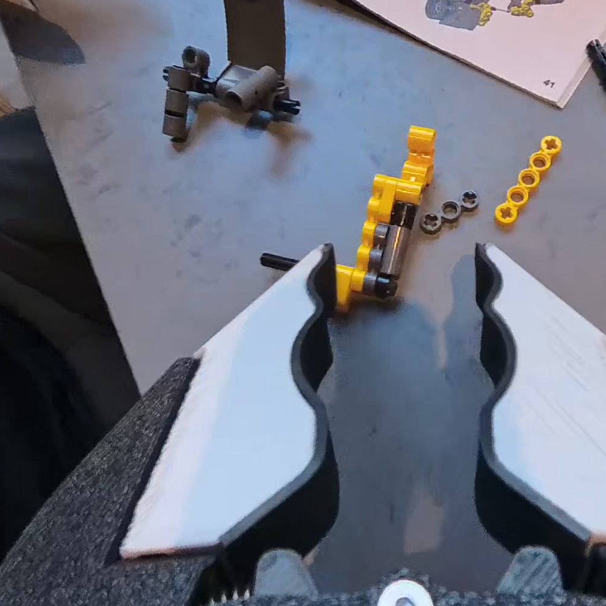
Give me the depth of the grey assembly located at column 238, row 72.
Options: 132 millimeters | 196 millimeters
196 millimeters
Is point column 549, row 350 more remote from the camera than the thin yellow beam located at column 526, row 182?
Options: No | Yes
No
Can you tell me whether point column 30, row 156 or point column 190, row 185 is closer to the camera?
Options: point column 190, row 185 | point column 30, row 156
point column 190, row 185
how far is the thin yellow beam located at column 526, row 182 from the grey assembly located at column 238, row 72 in real life
Options: 58 millimeters | 28 millimeters | 241 millimeters | 118 millimeters
118 millimeters
In the actual world, point column 402, row 55 is how far from point column 74, row 431?
Options: 150 millimeters | 230 millimeters | 98 millimeters | 354 millimeters
230 millimeters
How distant is point column 190, row 185 from point column 155, row 256?
Options: 30 millimeters | 54 millimeters | 9 millimeters | 17 millimeters
30 millimeters
What's the range from the camera to point column 74, row 431?
Options: 189 millimeters | 265 millimeters | 371 millimeters
265 millimeters
Which object lies further away from the lens, point column 402, row 55 or point column 289, row 355?
Options: point column 402, row 55 | point column 289, row 355
point column 402, row 55
